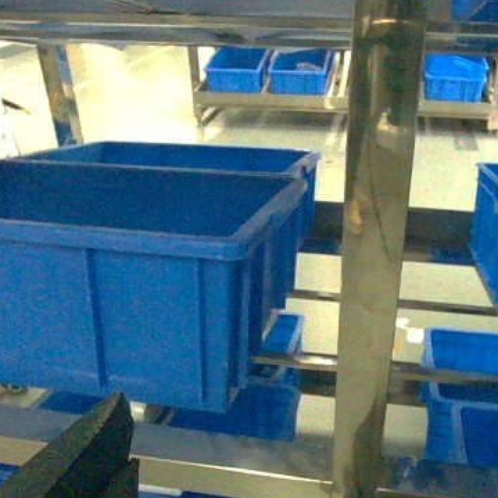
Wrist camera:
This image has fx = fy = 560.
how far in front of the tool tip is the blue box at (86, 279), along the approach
341 mm
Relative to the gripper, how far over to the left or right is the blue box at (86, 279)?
left: 206 mm
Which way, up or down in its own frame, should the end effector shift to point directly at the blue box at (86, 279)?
down
